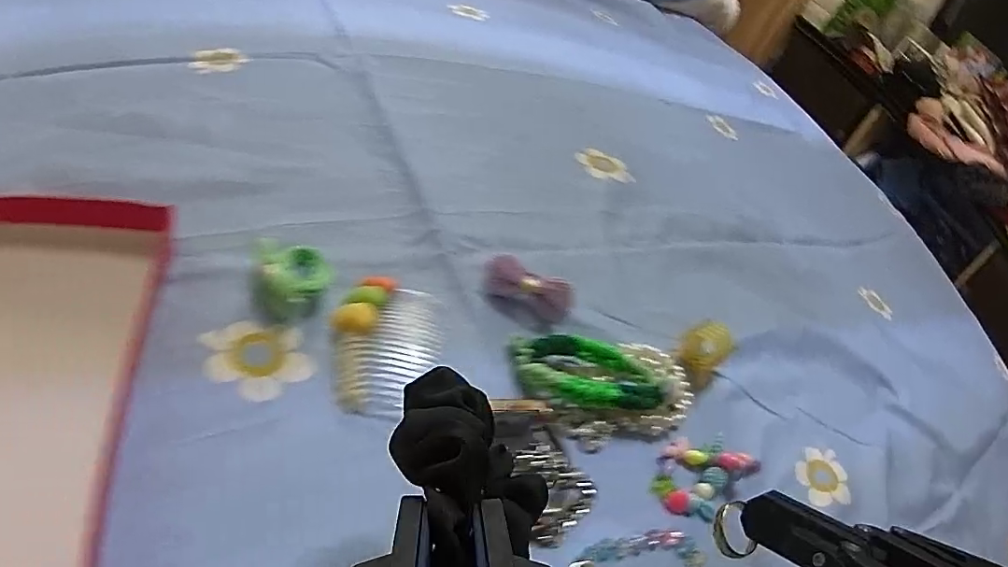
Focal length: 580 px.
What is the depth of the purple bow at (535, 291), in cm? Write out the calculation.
Actual size ≈ 5.1 cm
Endpoints: (485, 268), (570, 308)
Apparent size = √((570 - 485)² + (308 - 268)²) = 94 px
Depth = focal length · actual size / apparent size = 580 · 5.1 / 94 = 31.5 cm
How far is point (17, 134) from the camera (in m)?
0.29
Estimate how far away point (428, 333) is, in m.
0.29
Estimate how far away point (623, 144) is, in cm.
49.6
